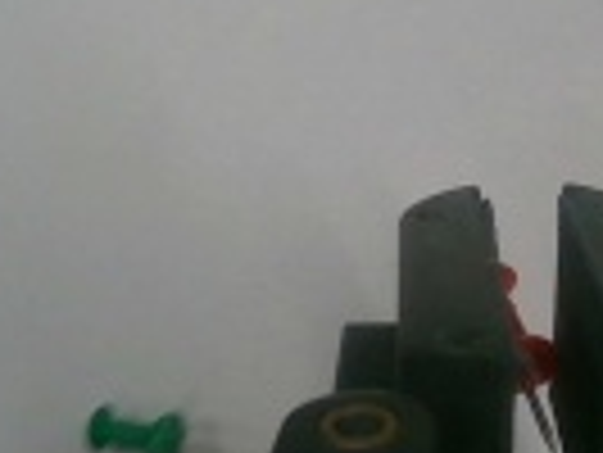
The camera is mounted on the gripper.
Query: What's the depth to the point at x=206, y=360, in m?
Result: 0.156 m
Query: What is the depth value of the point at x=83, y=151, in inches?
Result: 6.8 in
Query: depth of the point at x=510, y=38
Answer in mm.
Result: 165 mm
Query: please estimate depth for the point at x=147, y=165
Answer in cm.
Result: 17.0 cm
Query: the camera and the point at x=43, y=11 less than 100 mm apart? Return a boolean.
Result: false
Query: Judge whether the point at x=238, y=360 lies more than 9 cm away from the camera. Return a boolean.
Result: true
